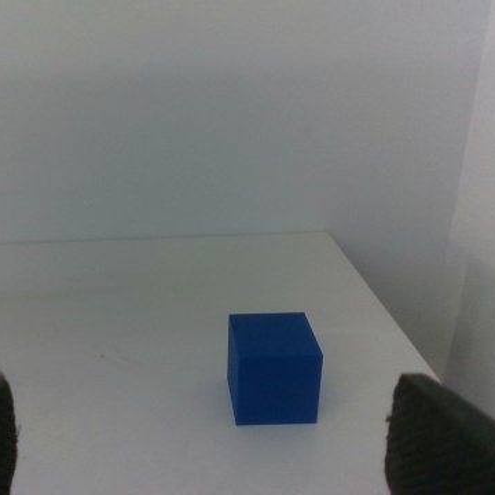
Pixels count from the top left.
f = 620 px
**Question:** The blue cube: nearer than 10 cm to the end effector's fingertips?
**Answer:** No

